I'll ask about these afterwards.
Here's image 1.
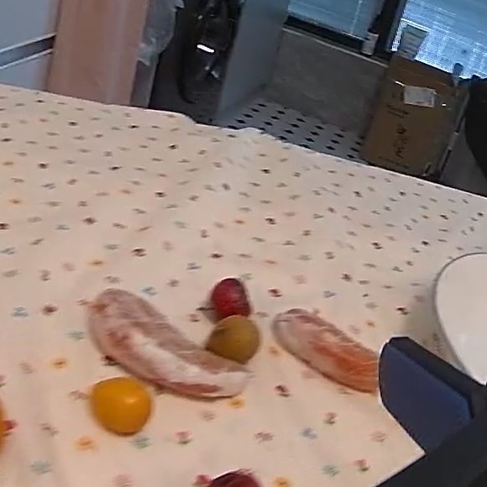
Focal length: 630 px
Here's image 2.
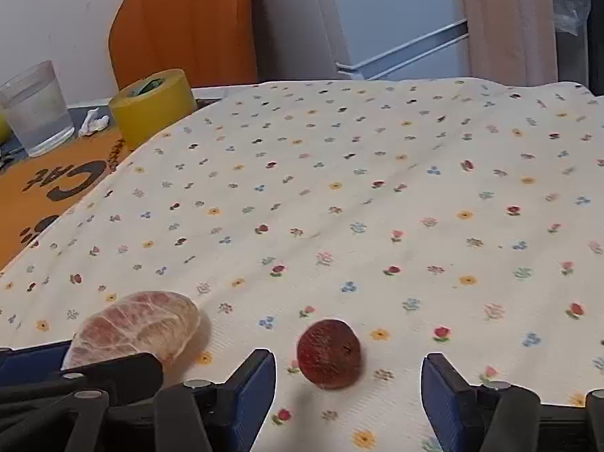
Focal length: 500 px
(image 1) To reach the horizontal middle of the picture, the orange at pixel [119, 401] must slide right.
